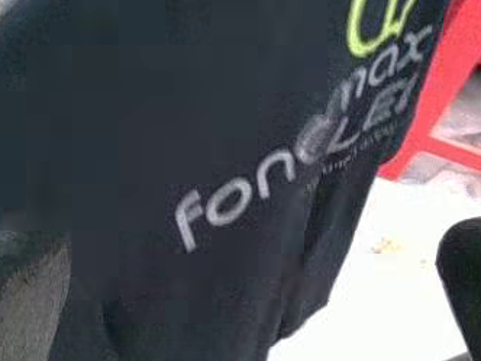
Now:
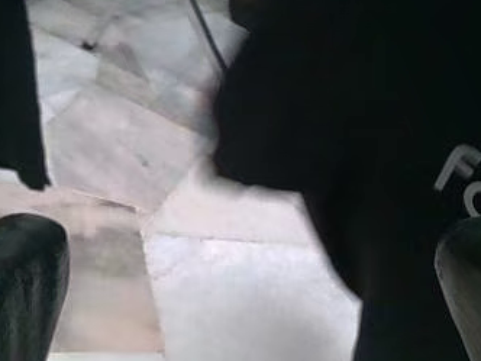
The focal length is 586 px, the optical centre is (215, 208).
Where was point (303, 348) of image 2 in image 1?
hidden
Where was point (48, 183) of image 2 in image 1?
out of view
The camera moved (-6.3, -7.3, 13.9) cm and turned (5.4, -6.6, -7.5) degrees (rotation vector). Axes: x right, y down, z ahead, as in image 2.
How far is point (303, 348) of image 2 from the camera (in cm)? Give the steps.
Same point in image 1: hidden, so can't triangulate
Estimated depth ≈ 88.6 cm
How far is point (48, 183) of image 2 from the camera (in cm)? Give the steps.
Same point in image 1: out of view, so can't triangulate
Estimated depth ≈ 88.6 cm
